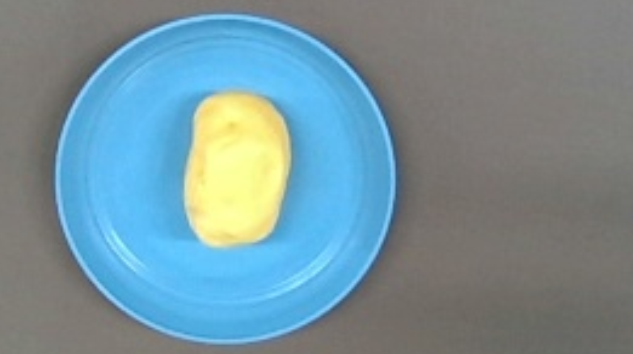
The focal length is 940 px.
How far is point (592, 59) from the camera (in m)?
0.557
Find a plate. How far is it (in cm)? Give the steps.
Location: (120, 207)
Endpoints: (54, 179), (396, 179)
Size in the image = 396 − 54 = 342 px
Physical size ≈ 20.1 cm
Distance = focal length × physical size / size in the image = 940 × 20.1 / 342 = 55.2 cm
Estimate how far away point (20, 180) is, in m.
0.567
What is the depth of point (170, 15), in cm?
55.0
